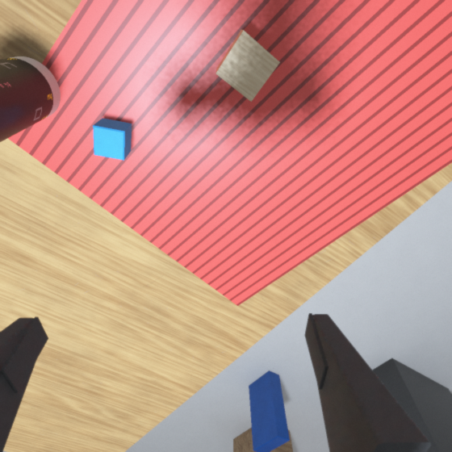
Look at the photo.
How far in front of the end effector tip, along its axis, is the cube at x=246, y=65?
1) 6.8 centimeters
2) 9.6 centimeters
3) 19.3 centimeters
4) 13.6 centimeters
3) 19.3 centimeters
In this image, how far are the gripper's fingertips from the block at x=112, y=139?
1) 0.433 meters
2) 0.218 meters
2) 0.218 meters
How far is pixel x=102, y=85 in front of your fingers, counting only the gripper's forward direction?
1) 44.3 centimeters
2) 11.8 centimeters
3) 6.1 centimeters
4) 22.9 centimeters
4) 22.9 centimeters
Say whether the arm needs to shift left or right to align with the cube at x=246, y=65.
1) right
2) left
1) right
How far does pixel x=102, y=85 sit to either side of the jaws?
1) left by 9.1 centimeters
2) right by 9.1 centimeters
1) left by 9.1 centimeters
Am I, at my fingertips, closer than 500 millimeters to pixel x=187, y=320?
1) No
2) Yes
2) Yes
